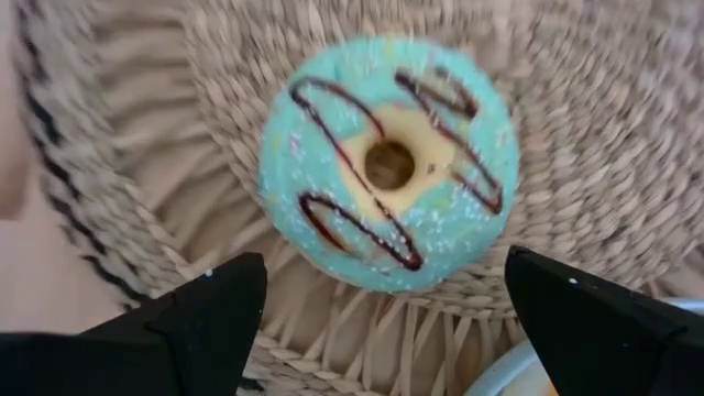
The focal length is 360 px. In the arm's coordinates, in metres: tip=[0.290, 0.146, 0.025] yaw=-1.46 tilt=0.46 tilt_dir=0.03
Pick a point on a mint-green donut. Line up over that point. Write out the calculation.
Mint-green donut: pixel (387, 163)
Spot straight below the gripper: (388, 260)
Gap right in the picture: about -0.001 m
Gap up in the picture: about 0.029 m
Picture right, in the arm's axes = (cos(yaw), sin(yaw)) = (cos(-1.46), sin(-1.46)) = (0.111, -0.994)
Picture up, in the arm's axes = (-sin(yaw), cos(yaw)) = (0.994, 0.111)
Move = gap right * picture right + gap up * picture up = -0.001 * (0.111, -0.994) + 0.029 * (0.994, 0.111) = (0.029, 0.004) m
Goal = tip + move = (0.290, 0.146) + (0.029, 0.004) = (0.319, 0.150) m
Distance to move = sqrt(0.029^2 + 0.004^2) = 0.029 m
Lined up already (within 0.02 m)? 0.029 >= 0.02, so no
